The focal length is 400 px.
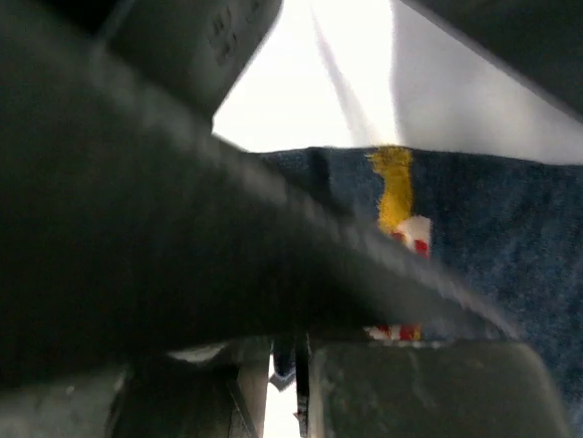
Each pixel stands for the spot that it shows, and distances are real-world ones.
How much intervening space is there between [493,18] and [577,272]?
73 mm

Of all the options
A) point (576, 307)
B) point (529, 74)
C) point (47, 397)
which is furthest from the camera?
point (576, 307)

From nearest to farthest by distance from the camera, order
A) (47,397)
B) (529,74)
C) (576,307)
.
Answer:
(47,397) < (529,74) < (576,307)

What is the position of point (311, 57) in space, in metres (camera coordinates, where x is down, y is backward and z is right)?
(-0.058, -0.141, 0.007)

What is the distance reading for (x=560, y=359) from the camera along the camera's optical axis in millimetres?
111

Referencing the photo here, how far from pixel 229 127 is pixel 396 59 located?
88 millimetres

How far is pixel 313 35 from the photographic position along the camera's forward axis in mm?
137

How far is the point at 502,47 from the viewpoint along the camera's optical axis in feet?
0.275

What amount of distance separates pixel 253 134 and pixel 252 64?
1.13 inches

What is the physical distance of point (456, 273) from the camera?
12.3 cm

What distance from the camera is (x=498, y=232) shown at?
0.377 feet

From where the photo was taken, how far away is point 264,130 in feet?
0.549

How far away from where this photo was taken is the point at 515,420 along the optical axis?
0.029 metres

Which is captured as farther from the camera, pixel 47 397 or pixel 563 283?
pixel 563 283

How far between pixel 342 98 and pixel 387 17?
30 mm

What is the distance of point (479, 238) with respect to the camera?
0.389 feet

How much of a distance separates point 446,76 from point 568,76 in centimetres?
3.7

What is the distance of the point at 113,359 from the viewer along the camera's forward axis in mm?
34

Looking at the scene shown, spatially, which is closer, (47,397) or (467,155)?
(47,397)

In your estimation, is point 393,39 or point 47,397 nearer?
point 47,397

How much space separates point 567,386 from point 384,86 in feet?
0.341

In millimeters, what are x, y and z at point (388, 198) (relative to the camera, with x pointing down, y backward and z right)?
(-7, -131, 33)

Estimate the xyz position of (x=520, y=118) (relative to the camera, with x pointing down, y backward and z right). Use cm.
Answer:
(-2.7, -10.3, 6.1)
